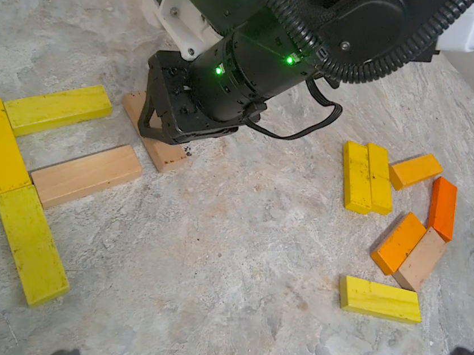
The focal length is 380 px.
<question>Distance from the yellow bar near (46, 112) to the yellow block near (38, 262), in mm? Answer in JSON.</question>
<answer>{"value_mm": 128}</answer>
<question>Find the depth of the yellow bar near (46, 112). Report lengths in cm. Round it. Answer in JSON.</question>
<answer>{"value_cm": 34}</answer>
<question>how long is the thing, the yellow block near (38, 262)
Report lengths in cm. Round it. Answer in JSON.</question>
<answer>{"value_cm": 9}</answer>
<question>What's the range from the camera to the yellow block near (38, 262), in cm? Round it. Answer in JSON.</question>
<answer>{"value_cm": 29}</answer>
